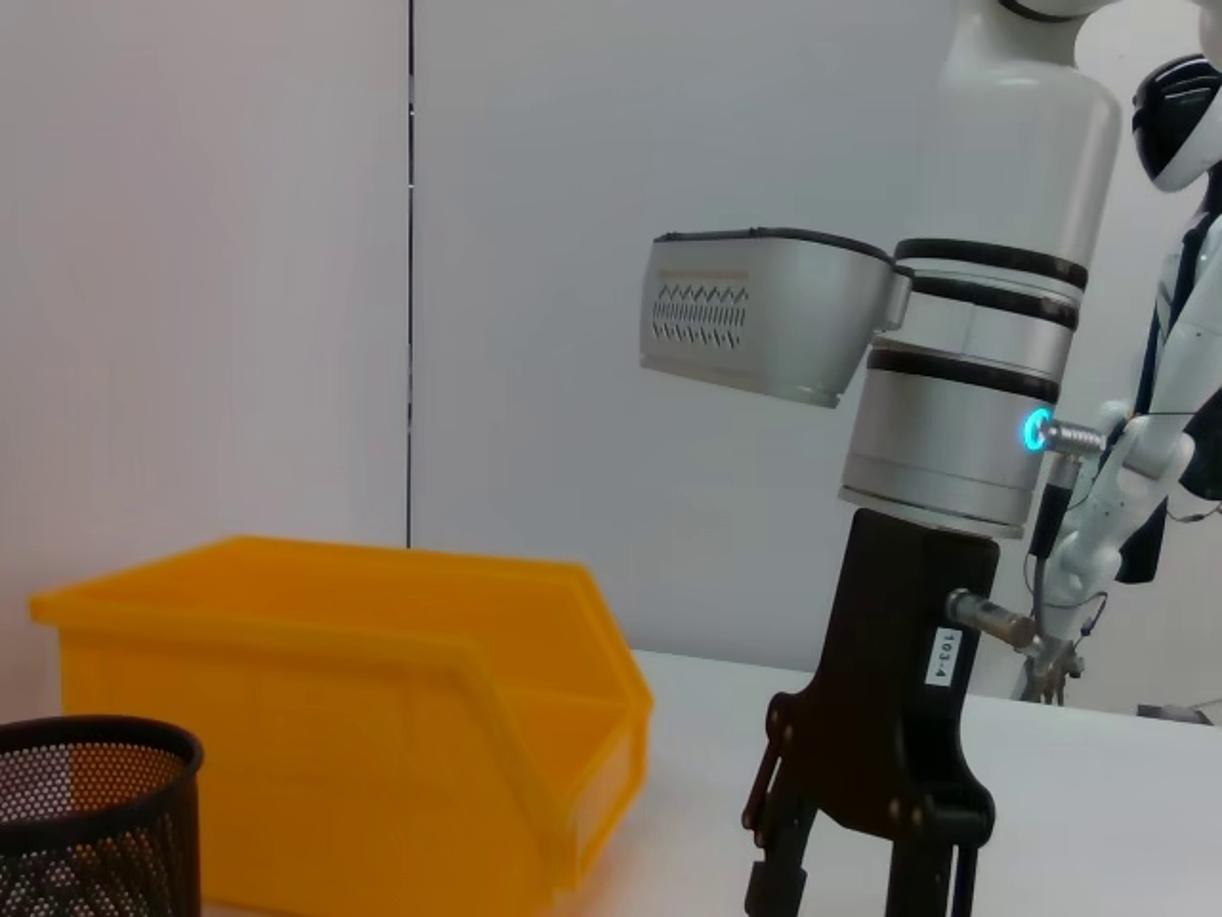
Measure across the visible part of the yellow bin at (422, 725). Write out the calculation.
Real size ≈ 23.7 cm
Edges: (65, 711), (645, 755)
Size in pixels = √((645 − 65)² + (755 − 711)²) = 582 px
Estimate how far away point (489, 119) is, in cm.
84.7
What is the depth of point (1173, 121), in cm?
183.5
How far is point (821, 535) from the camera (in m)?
0.805
